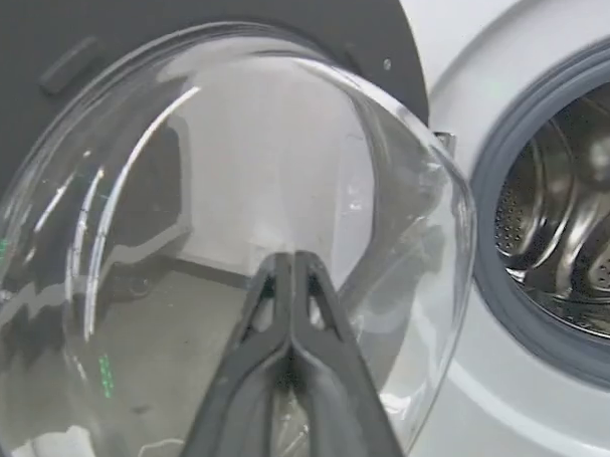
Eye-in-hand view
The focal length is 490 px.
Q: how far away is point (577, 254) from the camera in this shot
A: approx. 77.1 centimetres
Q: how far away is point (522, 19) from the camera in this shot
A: approx. 41.5 centimetres
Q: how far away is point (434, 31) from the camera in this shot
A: approx. 43.1 centimetres
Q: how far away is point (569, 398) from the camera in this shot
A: approx. 49.8 centimetres
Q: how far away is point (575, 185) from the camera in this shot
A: approx. 74.7 centimetres
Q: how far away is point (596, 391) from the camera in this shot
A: approx. 48.6 centimetres
